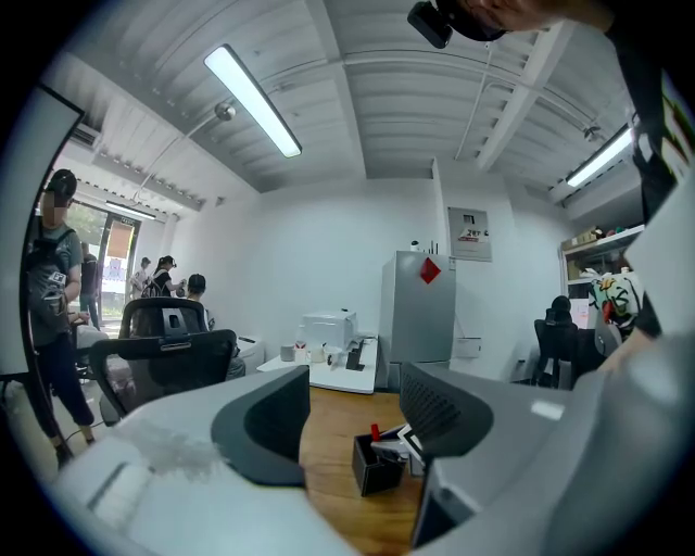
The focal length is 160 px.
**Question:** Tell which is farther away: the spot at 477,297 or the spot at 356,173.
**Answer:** The spot at 356,173.

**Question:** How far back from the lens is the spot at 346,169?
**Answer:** 1.94 m.

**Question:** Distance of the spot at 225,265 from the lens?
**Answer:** 2.23 m.

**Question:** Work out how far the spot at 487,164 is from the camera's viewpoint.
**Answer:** 1.29 m.

